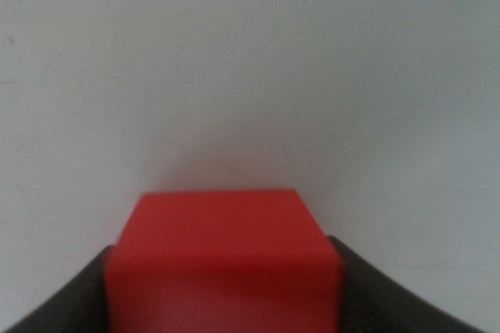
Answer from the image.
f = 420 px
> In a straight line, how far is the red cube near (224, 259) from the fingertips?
0.021 meters
